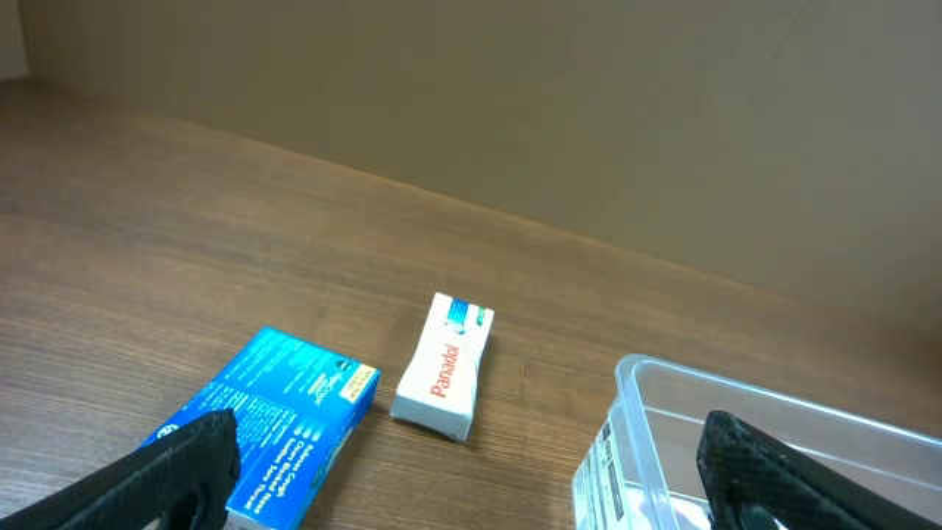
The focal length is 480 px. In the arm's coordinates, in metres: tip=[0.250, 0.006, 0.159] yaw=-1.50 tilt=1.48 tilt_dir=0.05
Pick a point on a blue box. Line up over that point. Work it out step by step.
Blue box: at (299, 390)
Where the gripper would land: below the image
Error right in the image ≈ -0.057 m
Error up in the image ≈ 0.124 m
Image right, in the arm's axes = (cos(yaw), sin(yaw)) = (cos(-1.50), sin(-1.50)) = (0.071, -0.997)
Image up, in the arm's axes = (-sin(yaw), cos(yaw)) = (0.997, 0.071)
Move = error right × image right + error up × image up = -0.057 × (0.071, -0.997) + 0.124 × (0.997, 0.071) = (0.120, 0.066) m
New position = tip + move = (0.250, 0.006) + (0.120, 0.066) = (0.370, 0.072) m
Length of the move = √(0.120² + 0.066²) = 0.137 m
Already lined up (within 0.02 m)? 0.137 ≥ 0.02, so no
